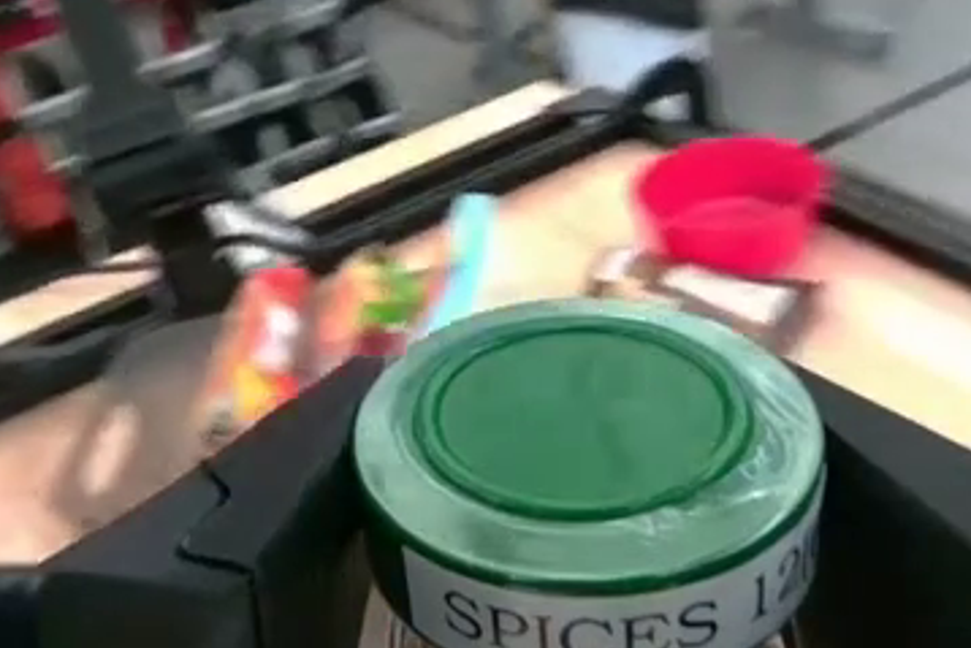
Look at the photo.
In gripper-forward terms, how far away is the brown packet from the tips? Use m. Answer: roughly 0.343 meters
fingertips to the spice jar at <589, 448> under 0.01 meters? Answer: no
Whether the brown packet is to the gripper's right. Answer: yes
